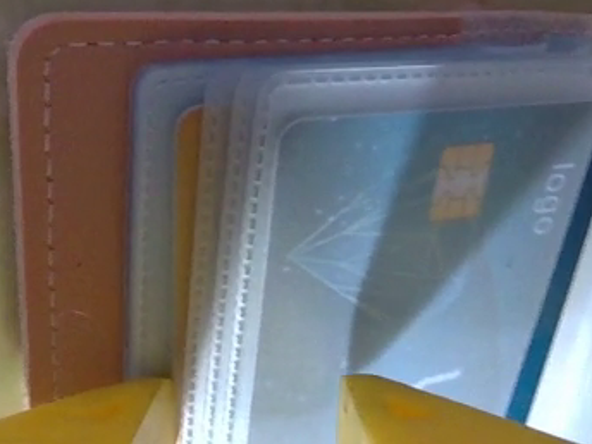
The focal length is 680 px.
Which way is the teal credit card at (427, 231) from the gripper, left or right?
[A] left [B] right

B

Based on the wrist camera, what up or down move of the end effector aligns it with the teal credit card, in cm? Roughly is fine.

Up by 2 centimeters

